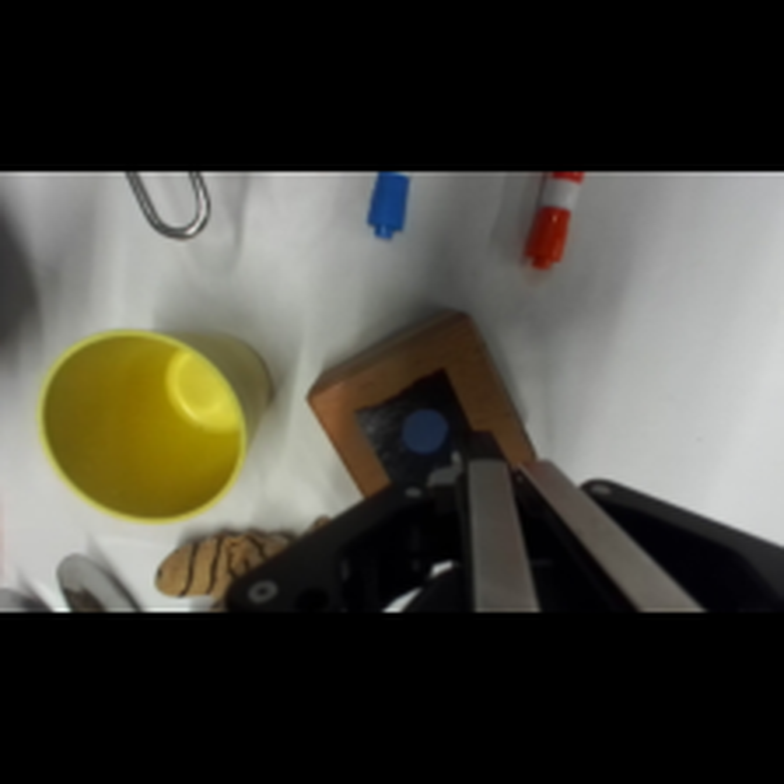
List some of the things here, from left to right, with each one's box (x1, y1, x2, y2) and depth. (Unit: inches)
- yellow cup: [38, 332, 270, 525]; 8.8 in
- metal carabiner: [126, 172, 210, 242]; 7.1 in
- brown striped cookie: [158, 532, 294, 602]; 9.7 in
- brown wooden block: [308, 312, 536, 497]; 7.9 in
- blue marker: [368, 172, 410, 242]; 8.1 in
- red marker: [525, 172, 584, 270]; 8.1 in

